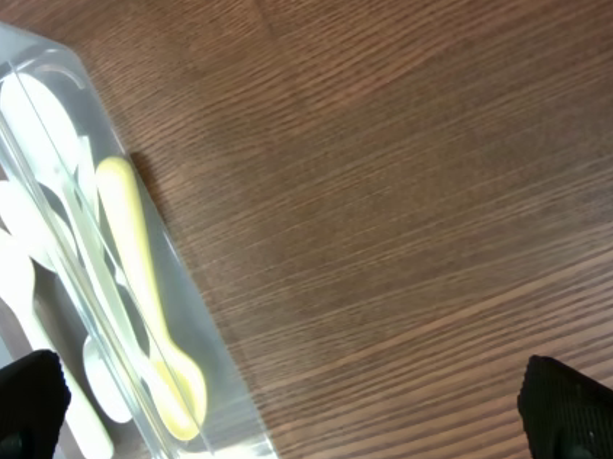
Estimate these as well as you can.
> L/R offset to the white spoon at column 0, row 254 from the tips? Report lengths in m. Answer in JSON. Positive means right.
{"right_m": -0.165}
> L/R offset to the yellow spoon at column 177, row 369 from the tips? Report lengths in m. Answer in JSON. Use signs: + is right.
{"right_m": -0.062}
